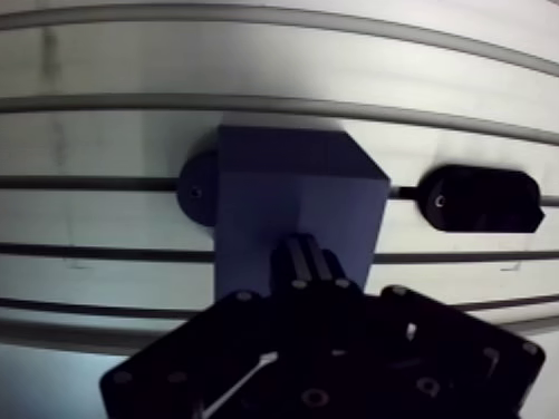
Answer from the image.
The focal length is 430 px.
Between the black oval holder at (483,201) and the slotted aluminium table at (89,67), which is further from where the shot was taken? black oval holder
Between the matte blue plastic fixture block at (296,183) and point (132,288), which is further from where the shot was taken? point (132,288)
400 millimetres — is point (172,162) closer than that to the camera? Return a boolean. true
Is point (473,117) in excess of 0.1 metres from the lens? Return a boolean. true
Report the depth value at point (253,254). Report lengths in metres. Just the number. 0.187
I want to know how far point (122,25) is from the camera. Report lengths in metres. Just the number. 0.199
